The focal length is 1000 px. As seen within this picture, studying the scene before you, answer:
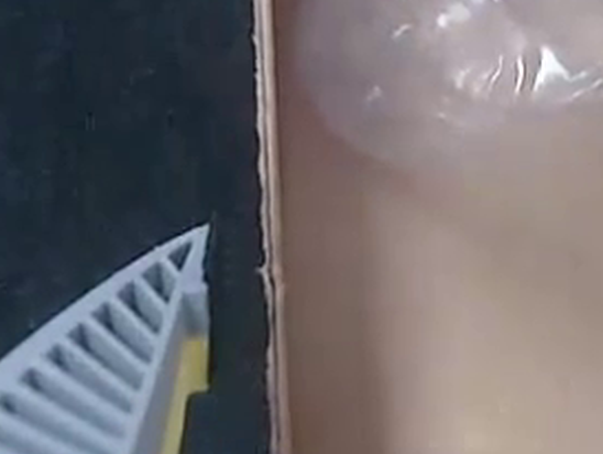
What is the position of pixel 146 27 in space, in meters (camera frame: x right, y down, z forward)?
(-0.026, -0.034, 0.168)

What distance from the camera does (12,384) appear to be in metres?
0.102

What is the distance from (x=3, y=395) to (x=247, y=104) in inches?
3.13

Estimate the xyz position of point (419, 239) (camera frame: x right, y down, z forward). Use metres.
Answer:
(0.020, 0.002, 0.170)

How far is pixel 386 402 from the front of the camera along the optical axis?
0.169 meters

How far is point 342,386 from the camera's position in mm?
169

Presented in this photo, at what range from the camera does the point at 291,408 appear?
0.552 ft

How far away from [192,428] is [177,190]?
0.038m

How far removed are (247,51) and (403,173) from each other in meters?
0.034

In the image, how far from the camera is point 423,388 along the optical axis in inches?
6.67

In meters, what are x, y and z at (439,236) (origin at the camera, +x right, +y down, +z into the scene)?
(0.023, 0.002, 0.171)

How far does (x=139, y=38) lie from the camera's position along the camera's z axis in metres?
0.168

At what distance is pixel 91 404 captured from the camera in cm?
10.1

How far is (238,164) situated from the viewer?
0.168 meters

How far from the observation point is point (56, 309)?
167 millimetres

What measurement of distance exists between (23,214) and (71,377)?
0.226 ft
